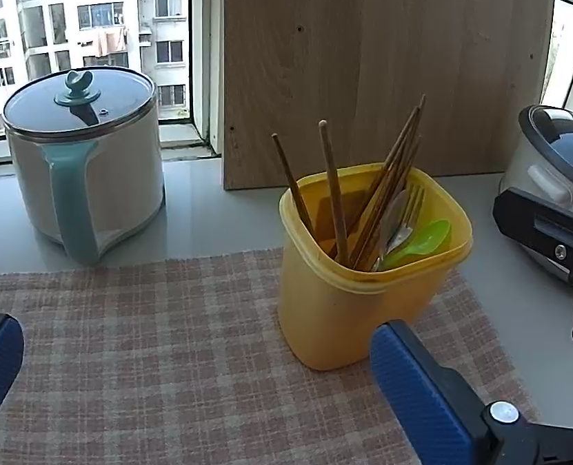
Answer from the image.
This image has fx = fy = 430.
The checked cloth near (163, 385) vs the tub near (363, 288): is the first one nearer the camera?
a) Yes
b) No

b

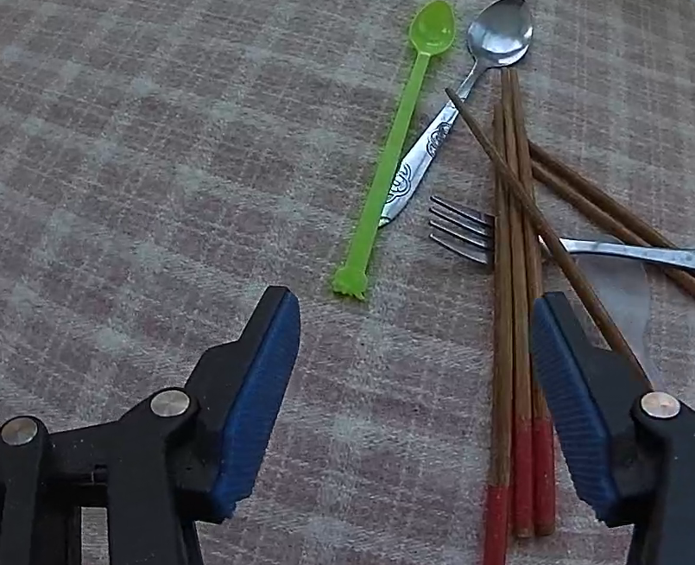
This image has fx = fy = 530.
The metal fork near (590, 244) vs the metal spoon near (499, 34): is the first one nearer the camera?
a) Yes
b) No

a

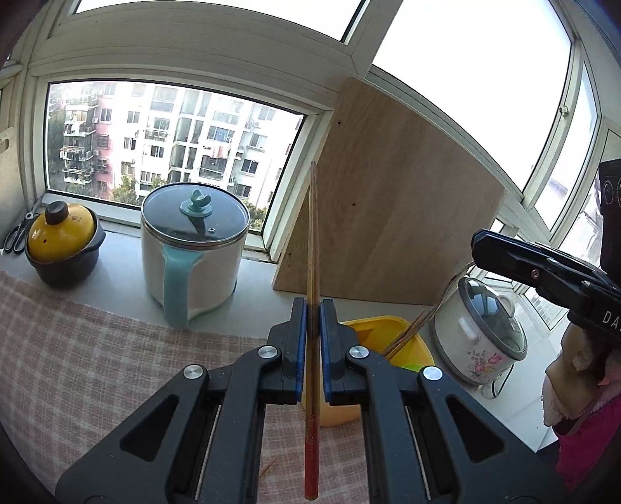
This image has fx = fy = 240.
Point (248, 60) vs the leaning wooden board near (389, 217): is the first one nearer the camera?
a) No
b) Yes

b

